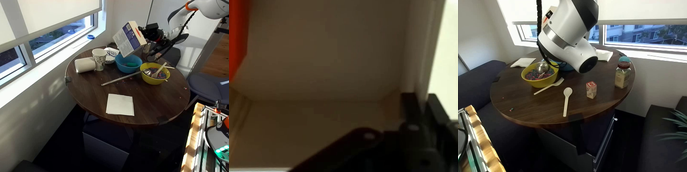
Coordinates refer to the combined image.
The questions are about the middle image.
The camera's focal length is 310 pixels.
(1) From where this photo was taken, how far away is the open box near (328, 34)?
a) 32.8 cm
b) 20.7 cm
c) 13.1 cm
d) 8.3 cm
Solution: b)
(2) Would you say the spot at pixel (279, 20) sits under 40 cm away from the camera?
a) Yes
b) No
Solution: a)
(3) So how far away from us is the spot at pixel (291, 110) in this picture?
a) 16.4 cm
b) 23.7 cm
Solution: b)
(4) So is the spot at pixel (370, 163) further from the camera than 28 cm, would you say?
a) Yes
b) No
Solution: b)
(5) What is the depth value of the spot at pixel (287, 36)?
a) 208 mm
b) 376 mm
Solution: a)
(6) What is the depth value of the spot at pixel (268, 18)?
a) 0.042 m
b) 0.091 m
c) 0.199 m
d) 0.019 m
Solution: c)
